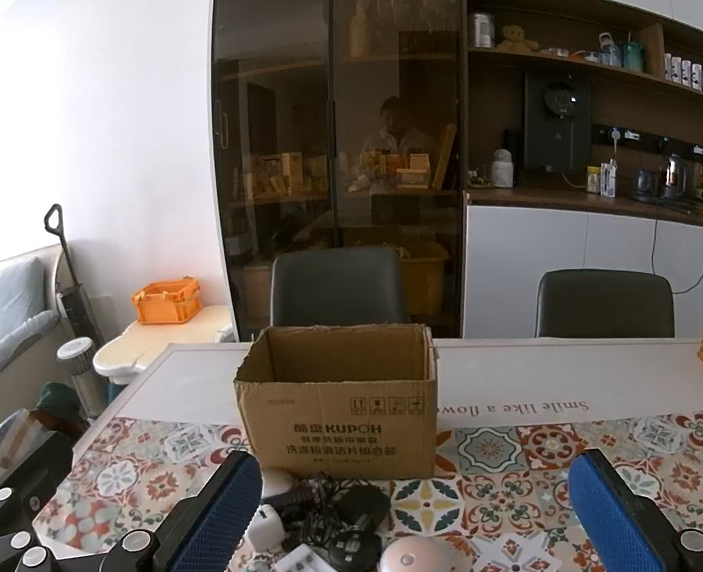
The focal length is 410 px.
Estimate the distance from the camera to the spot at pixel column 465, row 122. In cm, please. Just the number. 121.0
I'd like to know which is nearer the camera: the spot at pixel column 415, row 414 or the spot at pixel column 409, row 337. spot at pixel column 415, row 414
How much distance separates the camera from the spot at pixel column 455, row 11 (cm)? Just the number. 112.1
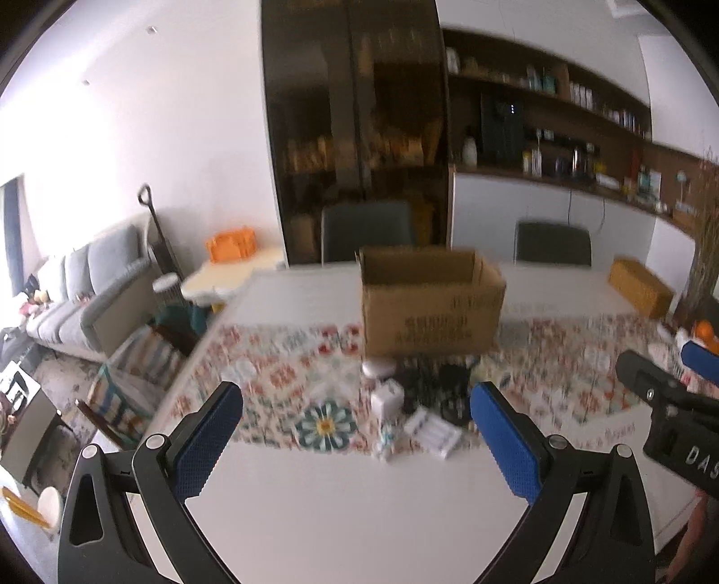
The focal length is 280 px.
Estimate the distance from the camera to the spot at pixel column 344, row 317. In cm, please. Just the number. 60.9
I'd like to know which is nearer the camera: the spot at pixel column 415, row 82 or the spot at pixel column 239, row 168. spot at pixel column 415, row 82
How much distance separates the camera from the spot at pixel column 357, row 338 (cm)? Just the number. 54.9
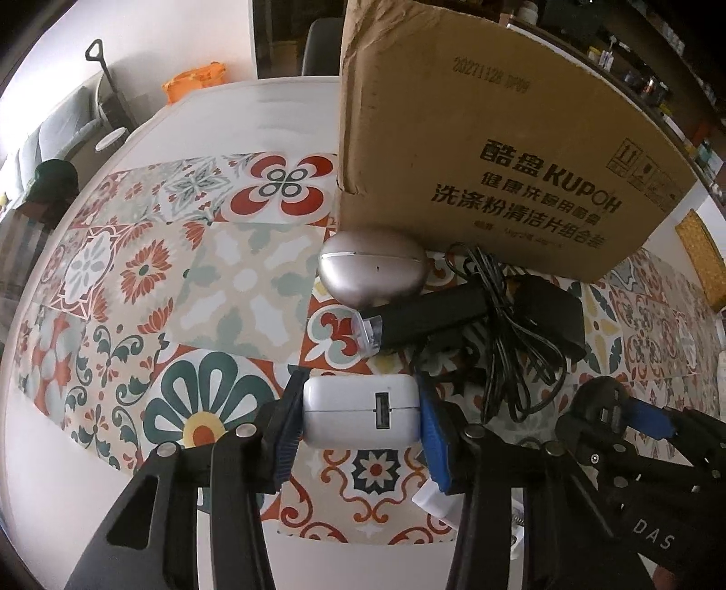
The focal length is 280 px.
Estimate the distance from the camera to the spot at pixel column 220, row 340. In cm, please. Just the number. 14.7
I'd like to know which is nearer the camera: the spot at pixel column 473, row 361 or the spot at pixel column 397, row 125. spot at pixel column 397, row 125
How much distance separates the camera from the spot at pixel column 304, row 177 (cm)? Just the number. 21.7
